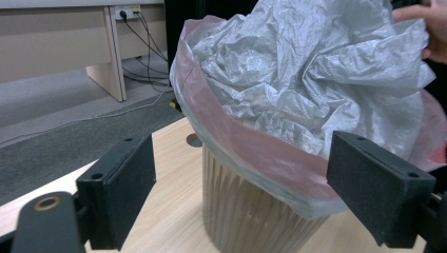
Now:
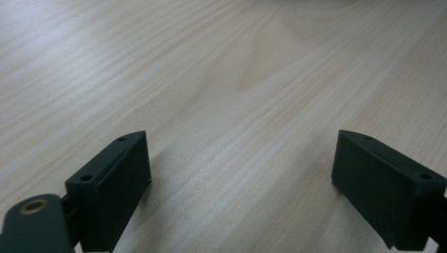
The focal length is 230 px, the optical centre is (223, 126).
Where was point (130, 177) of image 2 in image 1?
on the gripper
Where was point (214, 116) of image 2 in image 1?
out of view
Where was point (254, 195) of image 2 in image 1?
out of view
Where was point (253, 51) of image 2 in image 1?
out of view
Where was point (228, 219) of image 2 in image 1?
out of view
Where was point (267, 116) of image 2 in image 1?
out of view
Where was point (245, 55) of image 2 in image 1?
out of view
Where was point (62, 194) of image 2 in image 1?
on the gripper
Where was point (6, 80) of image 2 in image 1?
out of view
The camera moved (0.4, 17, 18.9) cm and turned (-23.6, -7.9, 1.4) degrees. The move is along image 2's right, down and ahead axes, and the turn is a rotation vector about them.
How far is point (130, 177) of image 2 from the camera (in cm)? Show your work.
In image 1: it moves with the camera, so can't triangulate
Estimated depth ≈ 7.5 cm
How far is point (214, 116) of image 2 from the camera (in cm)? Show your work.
In image 1: out of view, so can't triangulate
Estimated depth ≈ 12.1 cm
